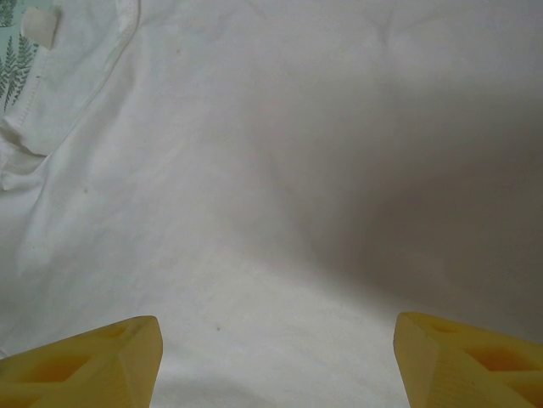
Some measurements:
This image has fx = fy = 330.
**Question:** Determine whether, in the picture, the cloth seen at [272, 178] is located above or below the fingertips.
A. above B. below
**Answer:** A. above

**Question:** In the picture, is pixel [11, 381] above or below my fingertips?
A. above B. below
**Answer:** B. below

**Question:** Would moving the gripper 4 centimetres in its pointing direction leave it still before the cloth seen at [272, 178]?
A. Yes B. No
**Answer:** A. Yes

